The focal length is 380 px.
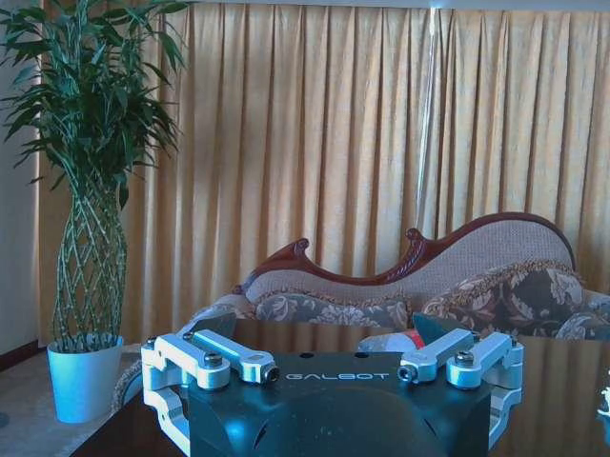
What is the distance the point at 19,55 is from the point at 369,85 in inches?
73.77

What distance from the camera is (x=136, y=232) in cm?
246.3

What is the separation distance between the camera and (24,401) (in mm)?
1906

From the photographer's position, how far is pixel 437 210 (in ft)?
7.84

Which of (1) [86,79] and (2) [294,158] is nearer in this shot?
(1) [86,79]

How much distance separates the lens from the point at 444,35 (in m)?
2.35

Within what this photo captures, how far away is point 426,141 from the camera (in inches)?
92.98

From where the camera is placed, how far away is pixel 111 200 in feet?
6.00

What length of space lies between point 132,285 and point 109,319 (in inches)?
23.23

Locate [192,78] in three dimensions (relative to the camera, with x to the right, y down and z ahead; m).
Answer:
(-0.736, -0.995, 2.403)

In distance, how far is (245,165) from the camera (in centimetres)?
243.2

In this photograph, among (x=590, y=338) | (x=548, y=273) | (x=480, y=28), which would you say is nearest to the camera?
(x=590, y=338)

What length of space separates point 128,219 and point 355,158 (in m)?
1.52

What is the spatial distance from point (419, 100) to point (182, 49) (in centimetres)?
154.7

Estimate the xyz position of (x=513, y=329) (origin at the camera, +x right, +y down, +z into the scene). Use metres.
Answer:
(0.863, 0.405, 1.558)

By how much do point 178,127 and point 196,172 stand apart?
0.31 meters

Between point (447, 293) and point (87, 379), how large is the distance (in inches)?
66.73

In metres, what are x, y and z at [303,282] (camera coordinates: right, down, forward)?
(-0.015, 0.238, 1.824)

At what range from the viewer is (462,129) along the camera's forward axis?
2378 mm

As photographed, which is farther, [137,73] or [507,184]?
[507,184]

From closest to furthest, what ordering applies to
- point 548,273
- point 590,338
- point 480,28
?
point 590,338
point 548,273
point 480,28

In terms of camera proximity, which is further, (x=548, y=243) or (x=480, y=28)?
(x=480, y=28)

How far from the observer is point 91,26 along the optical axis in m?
1.71
